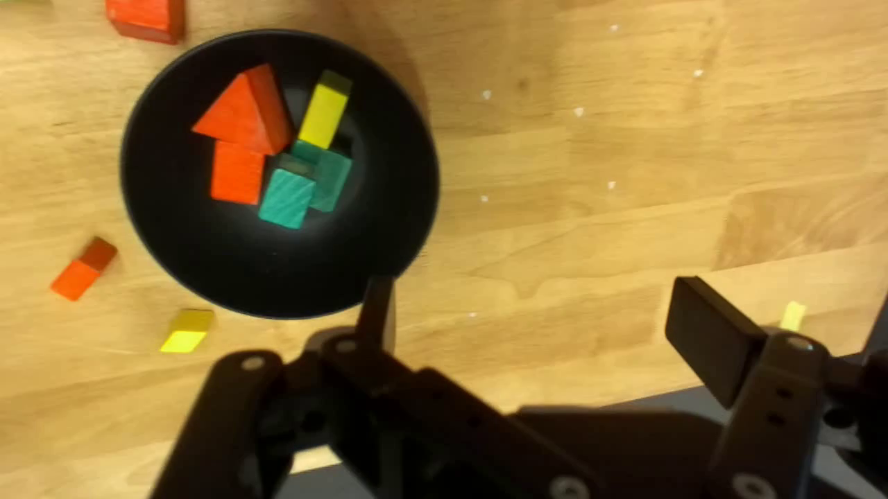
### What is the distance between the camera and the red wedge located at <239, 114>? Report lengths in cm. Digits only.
27.7

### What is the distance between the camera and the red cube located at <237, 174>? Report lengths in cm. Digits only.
29.8

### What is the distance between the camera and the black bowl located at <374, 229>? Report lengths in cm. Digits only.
35.2

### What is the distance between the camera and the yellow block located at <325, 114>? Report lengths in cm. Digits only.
29.9

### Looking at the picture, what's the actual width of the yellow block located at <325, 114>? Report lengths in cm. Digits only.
1.9

